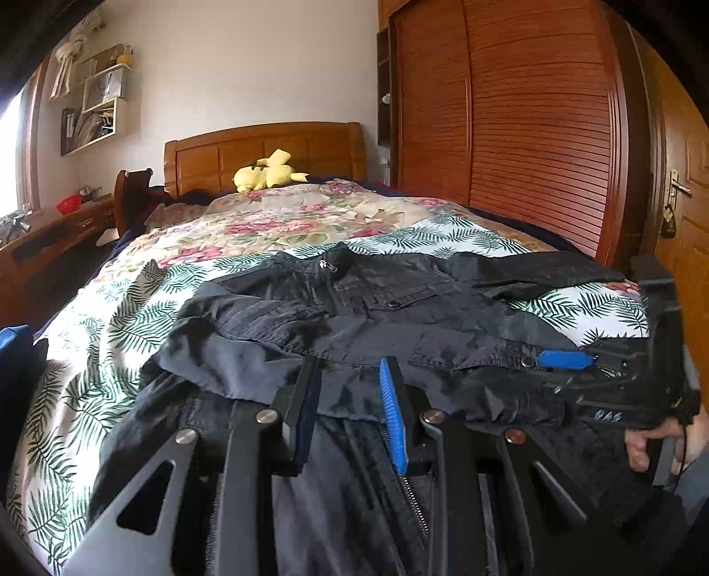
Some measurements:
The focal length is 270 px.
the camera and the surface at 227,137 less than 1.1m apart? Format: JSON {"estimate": false}
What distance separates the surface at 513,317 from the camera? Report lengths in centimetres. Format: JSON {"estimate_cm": 32.5}
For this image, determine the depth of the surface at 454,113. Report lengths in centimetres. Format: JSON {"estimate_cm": 101.1}
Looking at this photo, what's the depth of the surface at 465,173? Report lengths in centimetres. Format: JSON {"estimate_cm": 107.6}
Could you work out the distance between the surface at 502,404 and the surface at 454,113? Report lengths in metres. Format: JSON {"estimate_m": 1.303}
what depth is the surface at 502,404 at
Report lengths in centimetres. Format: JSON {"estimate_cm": 19.3}
